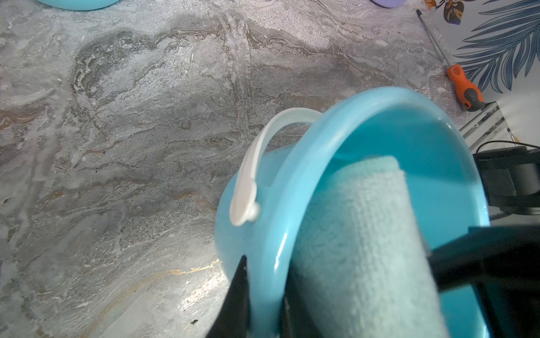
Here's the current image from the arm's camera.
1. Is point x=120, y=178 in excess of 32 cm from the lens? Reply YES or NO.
NO
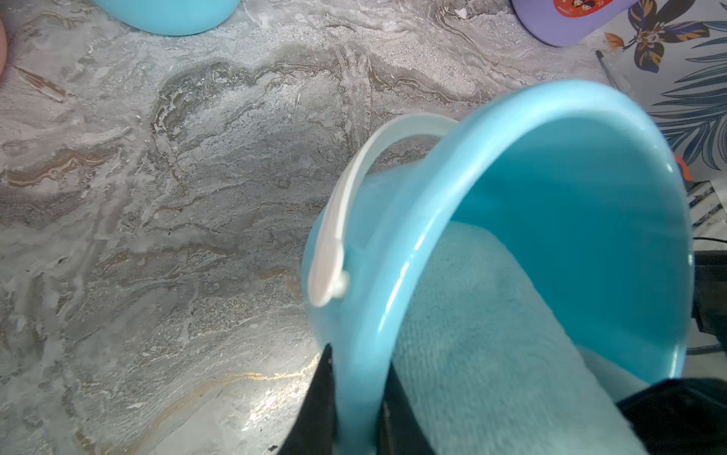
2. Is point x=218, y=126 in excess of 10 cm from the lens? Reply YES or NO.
YES
